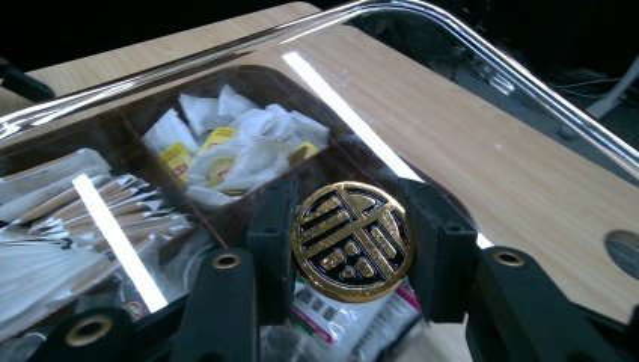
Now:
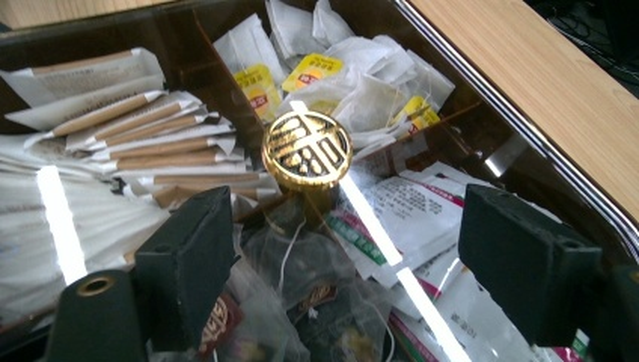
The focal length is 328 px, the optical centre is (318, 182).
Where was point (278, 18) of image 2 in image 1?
[189, 108]
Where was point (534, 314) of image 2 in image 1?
on the gripper
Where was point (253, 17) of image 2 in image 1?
[170, 111]
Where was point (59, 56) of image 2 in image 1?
[24, 165]
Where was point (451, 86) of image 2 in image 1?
[325, 130]
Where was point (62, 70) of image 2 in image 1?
[26, 174]
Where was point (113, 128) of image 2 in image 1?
[67, 209]
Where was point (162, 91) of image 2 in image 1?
[103, 175]
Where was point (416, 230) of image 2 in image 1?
hidden
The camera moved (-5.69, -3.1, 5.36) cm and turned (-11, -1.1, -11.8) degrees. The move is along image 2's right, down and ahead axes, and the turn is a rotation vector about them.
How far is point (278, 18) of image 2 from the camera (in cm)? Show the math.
Same point in image 1: (189, 108)
Lens distortion: small
Corrected for the turn = (189, 108) rotated by (11, 1.1, 11.8) degrees = (213, 12)
Parallax in x = 213 - 278 = -65 px
Pixels from centre = 213 - 318 = -105 px
Depth = (focal length * move right - pixels from centre * move ahead) / parallax = (328 * (-5.69) - (-105) * 5.36) / (-65) = (-1866.32 - (-562.8)) / (-65) = -1303.52 / (-65) = 20.1 cm
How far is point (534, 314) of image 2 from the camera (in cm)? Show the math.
Same point in image 1: it moves with the camera, so can't triangulate
Depth by eye: about 6.8 cm
